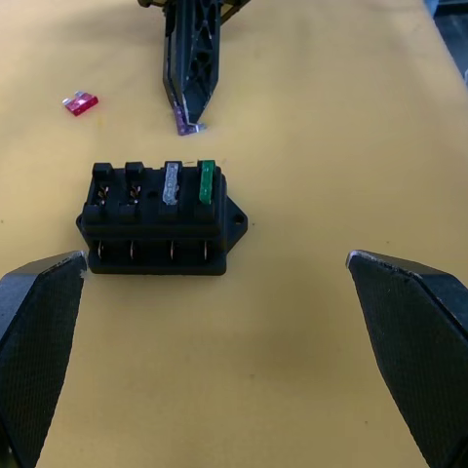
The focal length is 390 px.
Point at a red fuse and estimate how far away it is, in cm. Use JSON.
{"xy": [82, 101], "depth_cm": 24.3}
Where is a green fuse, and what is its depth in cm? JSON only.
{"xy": [208, 166], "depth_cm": 15.9}
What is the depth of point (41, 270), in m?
0.079
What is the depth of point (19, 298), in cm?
6.9
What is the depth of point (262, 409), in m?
0.135
